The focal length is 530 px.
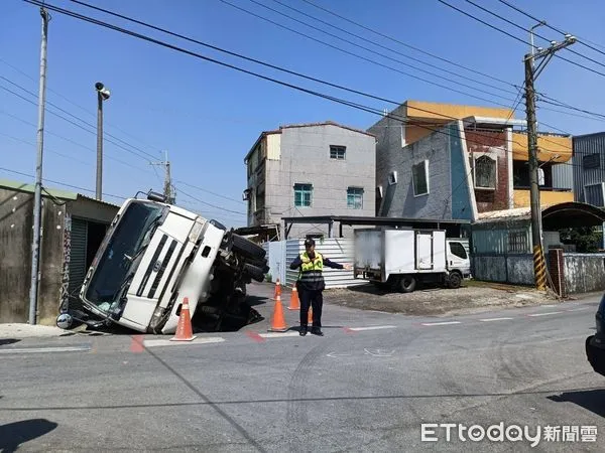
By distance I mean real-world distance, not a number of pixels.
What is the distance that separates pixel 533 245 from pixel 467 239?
5.65m

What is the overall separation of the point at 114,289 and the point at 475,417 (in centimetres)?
732

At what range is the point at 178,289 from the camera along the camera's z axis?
10.4 metres

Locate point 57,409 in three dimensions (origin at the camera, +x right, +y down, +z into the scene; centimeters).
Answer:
(-247, 185, 534)

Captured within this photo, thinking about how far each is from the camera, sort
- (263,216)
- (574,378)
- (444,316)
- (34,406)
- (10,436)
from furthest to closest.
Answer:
(263,216)
(444,316)
(574,378)
(34,406)
(10,436)

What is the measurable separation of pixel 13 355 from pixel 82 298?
210 cm

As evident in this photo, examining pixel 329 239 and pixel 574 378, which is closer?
pixel 574 378

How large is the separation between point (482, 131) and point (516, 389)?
2470 centimetres

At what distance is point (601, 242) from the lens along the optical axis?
34188 mm

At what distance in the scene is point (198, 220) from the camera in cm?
1068

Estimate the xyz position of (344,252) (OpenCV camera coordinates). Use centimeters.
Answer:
(179, 110, 2253)

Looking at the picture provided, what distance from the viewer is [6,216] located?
1157 cm

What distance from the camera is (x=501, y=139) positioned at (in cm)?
2905

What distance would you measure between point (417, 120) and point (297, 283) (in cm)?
2773

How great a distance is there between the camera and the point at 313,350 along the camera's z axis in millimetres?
8672

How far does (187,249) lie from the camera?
10383 mm

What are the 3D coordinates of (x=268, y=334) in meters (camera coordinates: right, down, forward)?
(-0.67, 2.16, 10.49)

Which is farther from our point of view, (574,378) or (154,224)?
(154,224)

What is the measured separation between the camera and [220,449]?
4.36 m

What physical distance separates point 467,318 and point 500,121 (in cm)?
1915

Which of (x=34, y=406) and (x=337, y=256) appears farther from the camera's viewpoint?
(x=337, y=256)

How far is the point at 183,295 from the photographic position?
10.4 metres

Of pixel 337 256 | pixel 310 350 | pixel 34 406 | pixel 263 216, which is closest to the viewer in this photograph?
pixel 34 406
